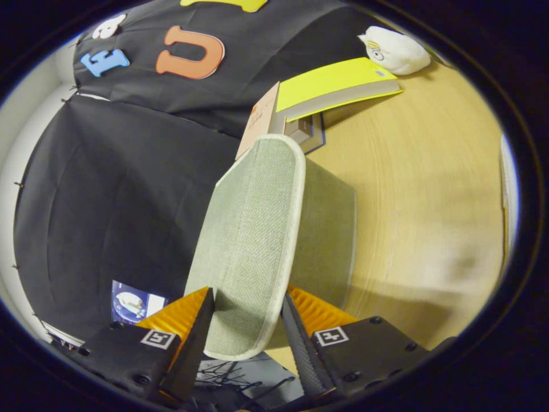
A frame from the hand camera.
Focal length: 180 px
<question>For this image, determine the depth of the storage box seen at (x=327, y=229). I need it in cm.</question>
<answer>21.3</answer>
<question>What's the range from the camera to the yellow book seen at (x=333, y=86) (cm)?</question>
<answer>26.7</answer>
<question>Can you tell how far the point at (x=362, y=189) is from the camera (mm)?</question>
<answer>277</answer>
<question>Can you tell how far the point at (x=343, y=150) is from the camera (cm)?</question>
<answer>34.3</answer>
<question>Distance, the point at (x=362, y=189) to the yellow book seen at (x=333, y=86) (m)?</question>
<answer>0.232</answer>
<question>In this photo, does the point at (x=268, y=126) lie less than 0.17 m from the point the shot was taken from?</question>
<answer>No.</answer>
